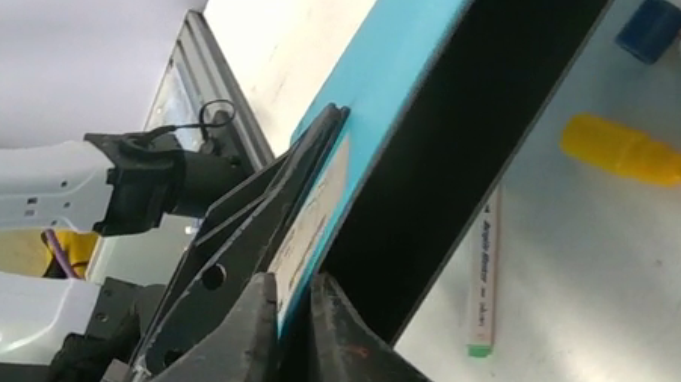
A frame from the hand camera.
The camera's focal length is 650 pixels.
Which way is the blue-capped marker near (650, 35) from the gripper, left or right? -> right
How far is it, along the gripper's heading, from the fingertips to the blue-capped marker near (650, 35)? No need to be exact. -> 15 centimetres
